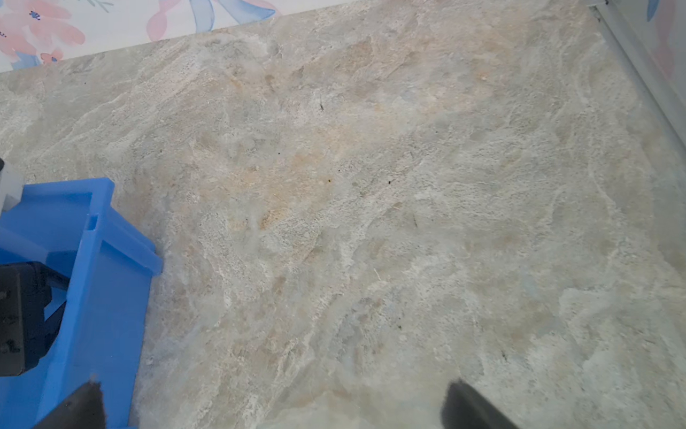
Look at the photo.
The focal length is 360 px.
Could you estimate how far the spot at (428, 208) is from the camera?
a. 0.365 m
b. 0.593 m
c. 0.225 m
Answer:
a. 0.365 m
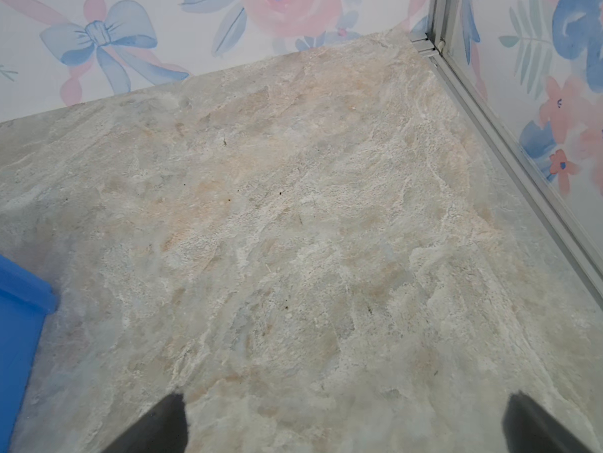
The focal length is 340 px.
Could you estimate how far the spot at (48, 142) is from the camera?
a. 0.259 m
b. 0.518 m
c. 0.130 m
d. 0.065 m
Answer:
b. 0.518 m
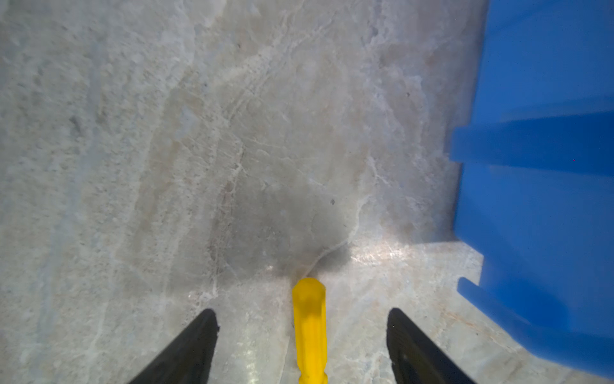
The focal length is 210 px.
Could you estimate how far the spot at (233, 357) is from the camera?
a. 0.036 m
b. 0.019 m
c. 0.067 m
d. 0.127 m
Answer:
d. 0.127 m
